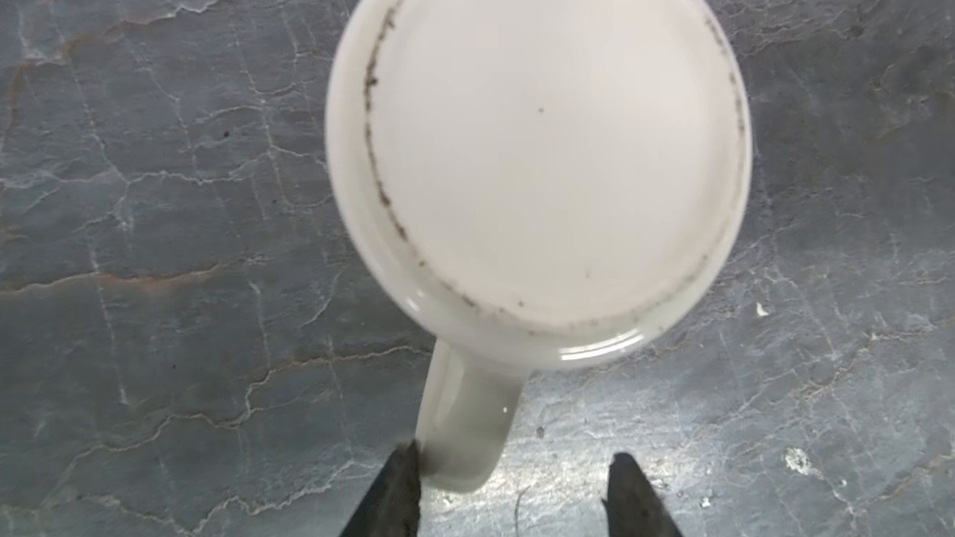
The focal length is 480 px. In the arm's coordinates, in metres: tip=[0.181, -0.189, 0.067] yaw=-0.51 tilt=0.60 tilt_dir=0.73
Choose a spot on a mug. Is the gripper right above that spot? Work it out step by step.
Mug: pixel (538, 139)
Where the gripper would land: (507, 472)
Gap right in the picture ≈ 0.001 m
Gap up in the picture ≈ 0.059 m
Picture right, in the arm's axes = (cos(yaw), sin(yaw)) = (cos(-0.51), sin(-0.51)) = (0.873, -0.488)
Picture up, in the arm's axes = (-sin(yaw), cos(yaw)) = (0.488, 0.873)
Move = gap right · picture right + gap up · picture up = 0.001 · (0.873, -0.488) + 0.059 · (0.488, 0.873) = (0.030, 0.051) m
New position = tip + move = (0.181, -0.189) + (0.030, 0.051) = (0.211, -0.138) m
Distance to move = √(0.030² + 0.051²) = 0.059 m
Lined up (within 0.02 m)? 0.059 ≥ 0.02, so no
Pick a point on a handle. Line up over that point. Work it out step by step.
Handle: pixel (466, 433)
Where the gripper would land: (507, 472)
Gap right in the picture ≈ -0.009 m
Gap up in the picture ≈ 0.008 m
Picture right, in the arm's axes = (cos(yaw), sin(yaw)) = (cos(-0.51), sin(-0.51)) = (0.873, -0.488)
Picture up, in the arm's axes = (-sin(yaw), cos(yaw)) = (0.488, 0.873)
Move = gap right · picture right + gap up · picture up = -0.009 · (0.873, -0.488) + 0.008 · (0.488, 0.873) = (-0.004, 0.011) m
New position = tip + move = (0.181, -0.189) + (-0.004, 0.011) = (0.177, -0.178) m
Distance to move = √((-0.004)² + 0.011²) = 0.012 m
Lined up to begin with (within 0.02 m)? 0.012 < 0.02, so yes
